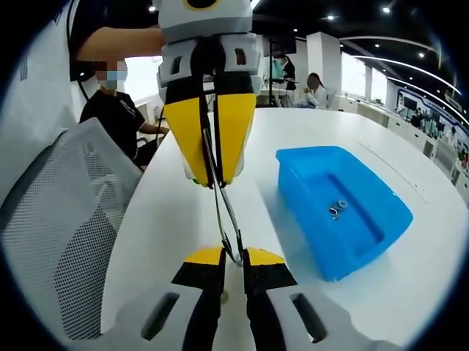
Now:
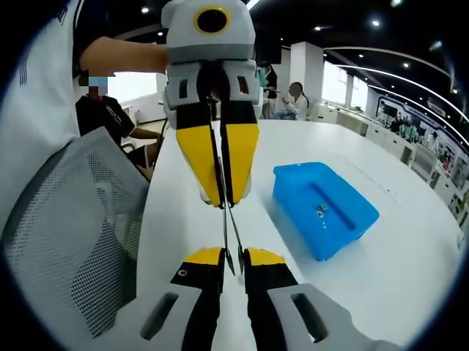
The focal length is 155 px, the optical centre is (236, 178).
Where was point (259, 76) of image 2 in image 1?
[275, 66]
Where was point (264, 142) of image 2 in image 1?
[276, 129]
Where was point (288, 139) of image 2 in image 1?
[304, 126]
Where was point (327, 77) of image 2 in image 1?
[346, 69]
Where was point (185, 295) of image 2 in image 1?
on the gripper
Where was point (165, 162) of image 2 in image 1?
[166, 152]
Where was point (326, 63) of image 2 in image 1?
[343, 54]
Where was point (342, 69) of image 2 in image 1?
[360, 60]
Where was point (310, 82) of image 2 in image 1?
[328, 74]
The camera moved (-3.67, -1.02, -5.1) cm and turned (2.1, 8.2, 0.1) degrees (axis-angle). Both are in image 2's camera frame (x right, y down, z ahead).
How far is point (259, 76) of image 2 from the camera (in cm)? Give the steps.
Match in image 1: (275, 66)
Lens distortion: too large to triangulate
Estimated depth ≈ 159.1 cm
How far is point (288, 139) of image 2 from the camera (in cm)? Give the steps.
Match in image 1: (304, 126)
Lens distortion: too large to triangulate
Estimated depth ≈ 54.3 cm
